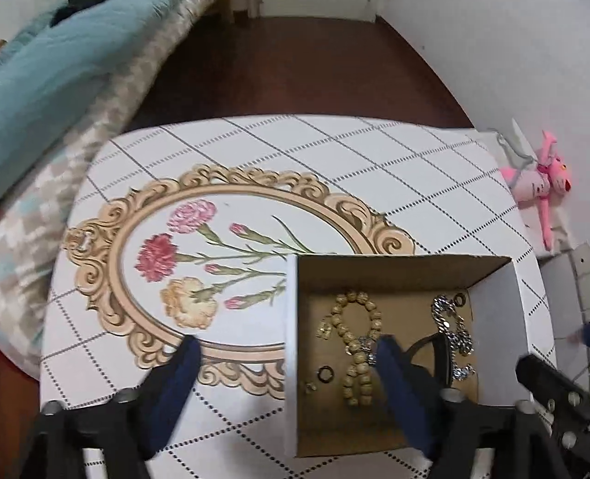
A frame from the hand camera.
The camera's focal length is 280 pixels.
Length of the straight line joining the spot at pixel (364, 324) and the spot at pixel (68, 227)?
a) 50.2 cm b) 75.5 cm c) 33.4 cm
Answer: c)
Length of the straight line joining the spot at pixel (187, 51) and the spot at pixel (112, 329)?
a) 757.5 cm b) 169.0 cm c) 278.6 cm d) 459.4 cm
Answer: b)
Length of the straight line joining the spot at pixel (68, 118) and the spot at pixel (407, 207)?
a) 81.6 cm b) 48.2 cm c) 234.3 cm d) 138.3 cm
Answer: b)
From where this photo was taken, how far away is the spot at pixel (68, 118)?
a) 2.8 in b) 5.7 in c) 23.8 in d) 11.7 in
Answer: d)
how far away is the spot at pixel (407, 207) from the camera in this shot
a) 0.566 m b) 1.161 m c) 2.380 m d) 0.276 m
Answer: d)
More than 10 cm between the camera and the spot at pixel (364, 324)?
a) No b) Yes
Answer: b)
